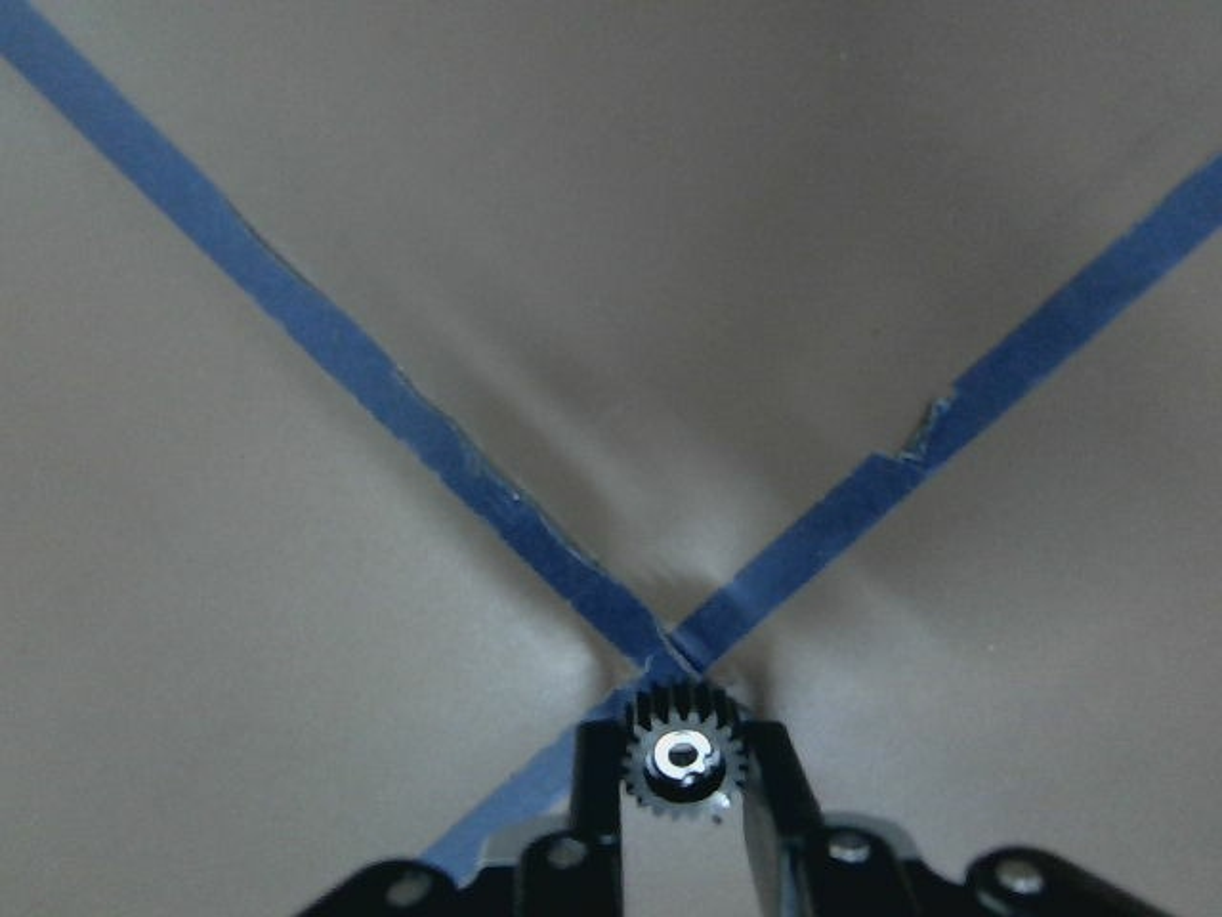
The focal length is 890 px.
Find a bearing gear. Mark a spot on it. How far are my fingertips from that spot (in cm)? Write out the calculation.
Where the fingertips would meet: at (680, 778), depth ~ 16.0 cm
Bearing gear: at (684, 763), depth ~ 14.8 cm
Ahead = object depth - fingertip depth = 14.8 - 16.0 = -1.2 cm
Right of the fingertips ~ 0.0 cm
Down from the fingertips ~ -0.7 cm
Total distance = sqrt(ahead**2 + right**2 + down**2) = sqrt((-1.2)**2 + 0.0**2 + (-0.7)**2) = 1.4 cm
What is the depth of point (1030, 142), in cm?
14.1
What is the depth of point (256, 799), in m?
0.180
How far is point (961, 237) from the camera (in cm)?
14.5
